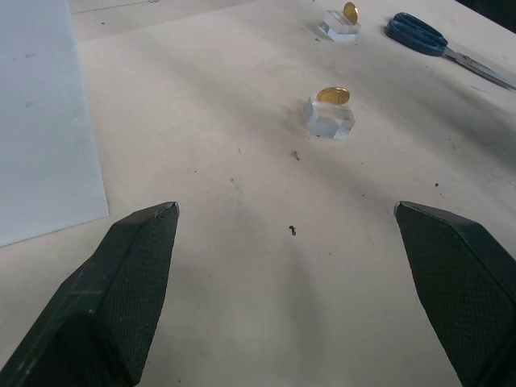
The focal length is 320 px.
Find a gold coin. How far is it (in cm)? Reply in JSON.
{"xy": [335, 96], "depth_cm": 22.2}
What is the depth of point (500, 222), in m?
0.210
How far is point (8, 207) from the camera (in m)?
0.117
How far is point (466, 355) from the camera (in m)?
0.067
